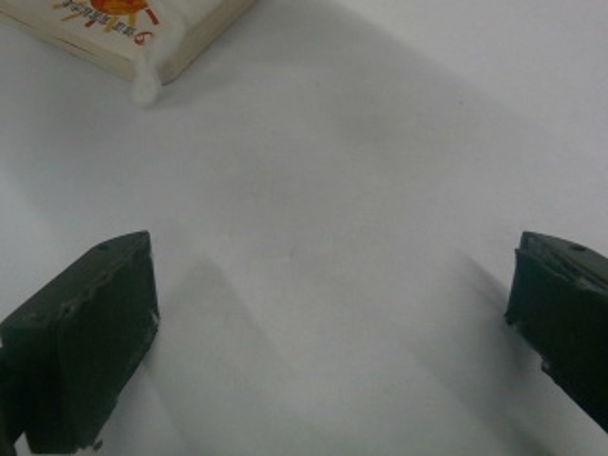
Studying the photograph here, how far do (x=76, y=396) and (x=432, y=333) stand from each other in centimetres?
7.4

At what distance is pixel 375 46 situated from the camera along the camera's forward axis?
145mm

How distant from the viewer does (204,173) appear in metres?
0.118

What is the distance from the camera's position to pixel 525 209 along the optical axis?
0.114 meters

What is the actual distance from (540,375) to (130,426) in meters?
0.091

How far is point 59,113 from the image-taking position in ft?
0.423

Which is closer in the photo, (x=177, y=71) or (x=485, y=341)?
(x=485, y=341)

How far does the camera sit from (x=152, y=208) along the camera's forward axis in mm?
113

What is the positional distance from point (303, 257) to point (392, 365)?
0.110 feet

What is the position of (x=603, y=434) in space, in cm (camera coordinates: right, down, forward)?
(6.3, 4.3, 8.7)

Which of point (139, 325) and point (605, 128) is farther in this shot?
point (605, 128)

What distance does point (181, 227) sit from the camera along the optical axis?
110 mm

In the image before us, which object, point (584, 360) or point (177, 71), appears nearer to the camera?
point (584, 360)

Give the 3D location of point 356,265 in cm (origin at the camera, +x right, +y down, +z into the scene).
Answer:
(1.3, 0.9, 10.5)

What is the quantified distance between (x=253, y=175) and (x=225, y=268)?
0.096 ft

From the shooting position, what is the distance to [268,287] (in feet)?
0.335

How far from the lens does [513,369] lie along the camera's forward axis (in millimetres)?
93
